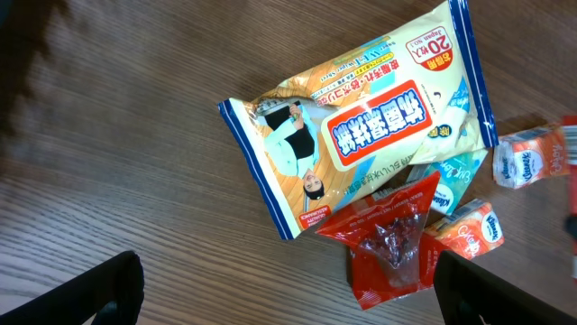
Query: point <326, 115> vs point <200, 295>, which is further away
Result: Point <200, 295>.
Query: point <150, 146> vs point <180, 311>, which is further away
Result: Point <180, 311>.
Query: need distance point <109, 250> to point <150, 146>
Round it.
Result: 11 centimetres.
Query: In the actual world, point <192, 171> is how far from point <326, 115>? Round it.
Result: 13 centimetres.
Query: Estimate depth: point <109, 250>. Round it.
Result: 27 centimetres.
